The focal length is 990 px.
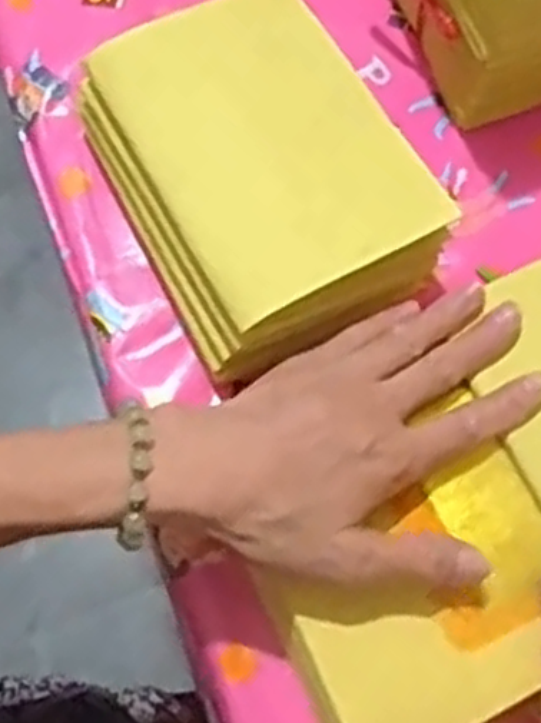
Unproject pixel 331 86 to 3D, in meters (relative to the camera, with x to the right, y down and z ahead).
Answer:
(0.030, -0.134, 0.472)

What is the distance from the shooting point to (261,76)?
18.67 inches

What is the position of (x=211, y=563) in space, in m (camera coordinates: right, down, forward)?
(-0.027, 0.090, 0.460)

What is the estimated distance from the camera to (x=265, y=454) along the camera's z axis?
1.288 ft

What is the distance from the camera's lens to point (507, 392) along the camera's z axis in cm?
44.0

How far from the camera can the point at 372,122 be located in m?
0.465

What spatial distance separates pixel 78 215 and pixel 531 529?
0.272 m

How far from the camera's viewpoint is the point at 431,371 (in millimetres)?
438

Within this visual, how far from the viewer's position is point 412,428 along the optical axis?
1.381 feet

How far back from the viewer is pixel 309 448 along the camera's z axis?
0.400 m

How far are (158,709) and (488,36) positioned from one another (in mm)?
441

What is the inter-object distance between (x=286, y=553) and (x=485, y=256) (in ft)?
0.686

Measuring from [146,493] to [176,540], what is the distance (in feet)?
0.357

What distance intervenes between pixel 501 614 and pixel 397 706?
57 millimetres

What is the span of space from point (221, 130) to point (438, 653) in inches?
9.92

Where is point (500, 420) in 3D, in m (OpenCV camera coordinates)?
(0.100, 0.025, 0.435)

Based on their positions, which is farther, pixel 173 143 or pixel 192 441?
pixel 173 143

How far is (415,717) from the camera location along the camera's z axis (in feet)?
1.348

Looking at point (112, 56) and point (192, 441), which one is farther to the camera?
point (112, 56)

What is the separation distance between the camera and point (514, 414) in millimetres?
438
